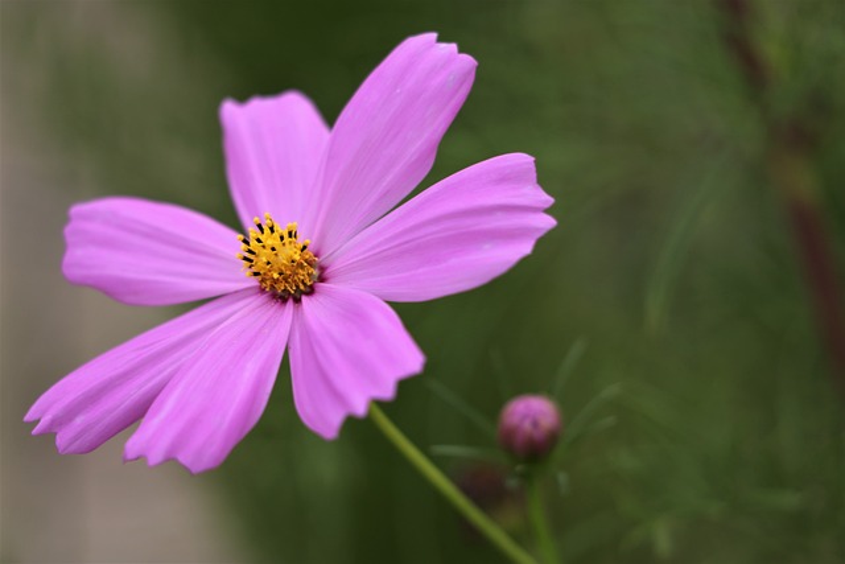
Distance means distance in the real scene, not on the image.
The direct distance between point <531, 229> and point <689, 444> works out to 12 centimetres.
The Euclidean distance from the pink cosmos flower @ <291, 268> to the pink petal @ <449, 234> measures 3 centimetres.
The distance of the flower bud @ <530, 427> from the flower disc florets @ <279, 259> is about 4 centimetres.
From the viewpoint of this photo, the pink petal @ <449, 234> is 21 centimetres away.
